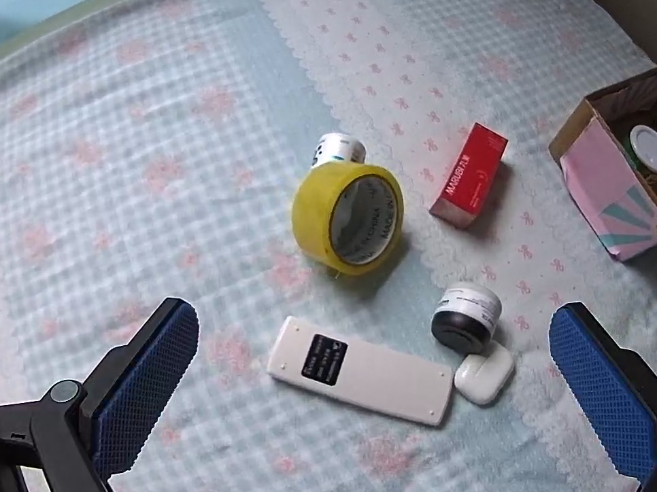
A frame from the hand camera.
If an object at the centre and the cardboard box at (630, 212) were listed from right to left, would the cardboard box at (630, 212) be listed after or before the centre object?

before

After a horizontal flip of the picture, which one should I tell a viewer is the leftmost, the white round lid at (645, 141) or the yellow tape roll at (354, 230)?

the white round lid

Which direction, right or left, must x grow across the image so that the white round lid at (645, 141) gets a larger x than the yellow tape roll at (354, 230)?

right

Between the red carton at (464, 194) and the image centre, which has the larger pixel x-coordinate, the object or the centre?

the object

After spinning the image half a turn, is the red carton at (464, 194) on the right-hand side?

no

